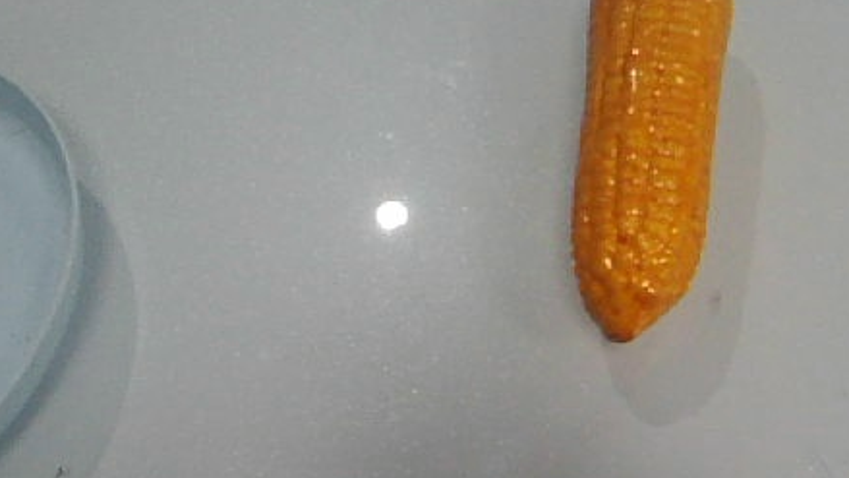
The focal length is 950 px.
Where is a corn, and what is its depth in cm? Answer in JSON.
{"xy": [662, 6], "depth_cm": 27.9}
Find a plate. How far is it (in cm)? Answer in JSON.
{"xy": [4, 206], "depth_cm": 32.0}
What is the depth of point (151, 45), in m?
0.345
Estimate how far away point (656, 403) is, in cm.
27.6
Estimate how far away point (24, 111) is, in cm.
32.7
